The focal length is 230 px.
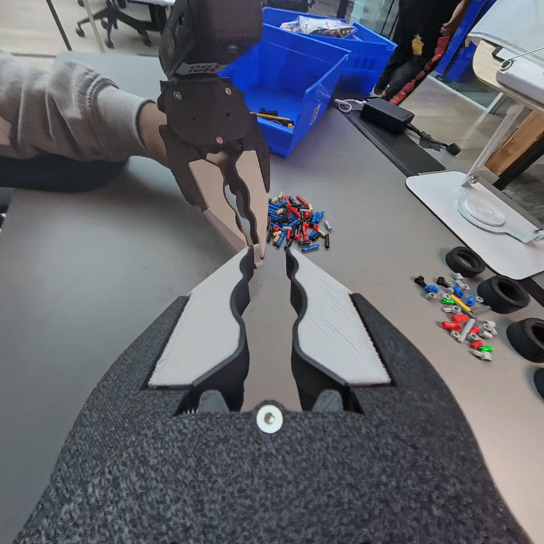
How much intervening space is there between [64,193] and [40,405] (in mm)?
242

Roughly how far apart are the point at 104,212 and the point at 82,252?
61mm

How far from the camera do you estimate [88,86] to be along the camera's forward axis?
0.230 meters

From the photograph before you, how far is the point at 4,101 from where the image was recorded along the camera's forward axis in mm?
231

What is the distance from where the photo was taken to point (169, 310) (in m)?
0.087

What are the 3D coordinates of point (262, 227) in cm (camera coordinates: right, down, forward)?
(-1.0, -4.3, 22.5)

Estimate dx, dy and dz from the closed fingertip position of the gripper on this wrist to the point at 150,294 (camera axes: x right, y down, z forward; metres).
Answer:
(-0.120, 0.037, 0.072)

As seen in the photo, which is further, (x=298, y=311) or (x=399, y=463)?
(x=298, y=311)

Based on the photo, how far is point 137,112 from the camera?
0.744ft

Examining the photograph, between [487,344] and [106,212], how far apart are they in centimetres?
45.7

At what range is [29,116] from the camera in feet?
0.787

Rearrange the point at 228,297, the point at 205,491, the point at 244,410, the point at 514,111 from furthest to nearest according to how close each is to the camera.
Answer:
1. the point at 514,111
2. the point at 244,410
3. the point at 228,297
4. the point at 205,491

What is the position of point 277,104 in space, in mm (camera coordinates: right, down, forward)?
(12, -375, 510)

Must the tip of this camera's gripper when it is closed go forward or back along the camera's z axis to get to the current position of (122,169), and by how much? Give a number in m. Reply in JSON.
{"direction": "forward", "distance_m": 0.166}

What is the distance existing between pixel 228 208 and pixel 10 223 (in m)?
0.246

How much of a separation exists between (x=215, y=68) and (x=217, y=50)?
53 mm

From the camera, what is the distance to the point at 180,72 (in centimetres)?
17.3

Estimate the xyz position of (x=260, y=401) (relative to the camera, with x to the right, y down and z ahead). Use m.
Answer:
(-0.010, 0.106, 0.187)

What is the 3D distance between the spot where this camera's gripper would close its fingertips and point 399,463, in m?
0.122

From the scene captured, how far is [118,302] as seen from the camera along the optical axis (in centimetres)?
21.6

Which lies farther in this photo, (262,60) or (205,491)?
(262,60)

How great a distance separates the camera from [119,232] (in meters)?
0.261

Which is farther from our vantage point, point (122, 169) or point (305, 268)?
point (122, 169)

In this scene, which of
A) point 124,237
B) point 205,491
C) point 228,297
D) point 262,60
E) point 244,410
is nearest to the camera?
point 205,491

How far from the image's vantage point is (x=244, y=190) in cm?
22.0

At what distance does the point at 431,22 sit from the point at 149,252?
270.5cm

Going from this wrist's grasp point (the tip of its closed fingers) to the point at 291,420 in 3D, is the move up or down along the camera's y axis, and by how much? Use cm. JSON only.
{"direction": "down", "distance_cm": 4.8}
